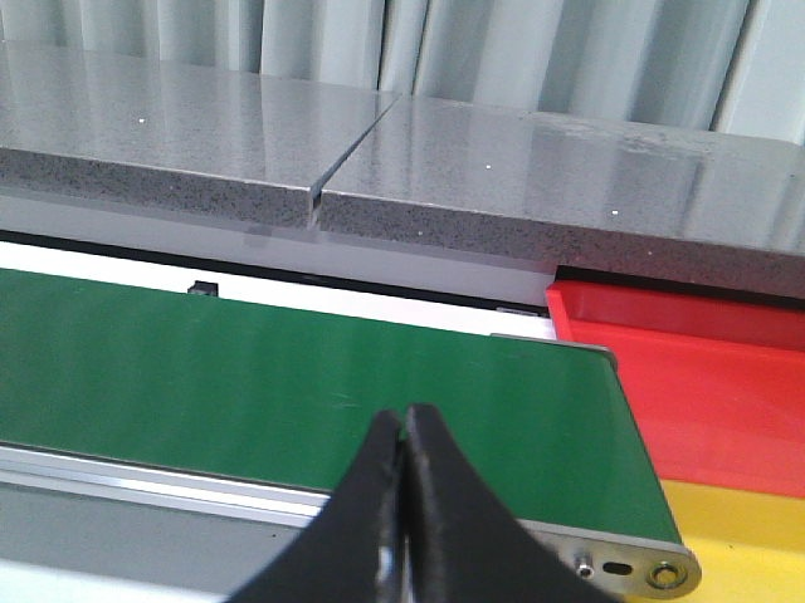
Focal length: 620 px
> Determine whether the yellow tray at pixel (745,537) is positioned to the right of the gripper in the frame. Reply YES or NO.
YES
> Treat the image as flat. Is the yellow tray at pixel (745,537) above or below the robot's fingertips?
below
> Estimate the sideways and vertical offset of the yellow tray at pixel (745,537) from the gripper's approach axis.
right by 18.7 cm and down by 17.9 cm
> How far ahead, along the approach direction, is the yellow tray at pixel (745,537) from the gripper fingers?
17.7 cm
